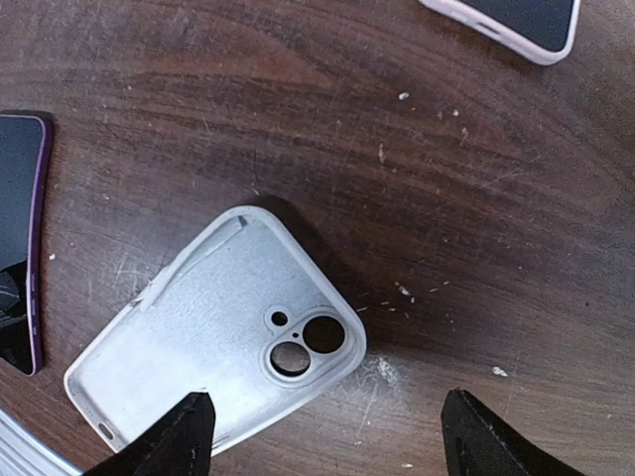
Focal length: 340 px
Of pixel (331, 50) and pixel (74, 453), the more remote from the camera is pixel (74, 453).
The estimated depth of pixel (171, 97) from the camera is 4.9 inches.
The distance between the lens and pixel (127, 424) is 5.6 inches.
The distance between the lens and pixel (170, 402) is 5.4 inches.
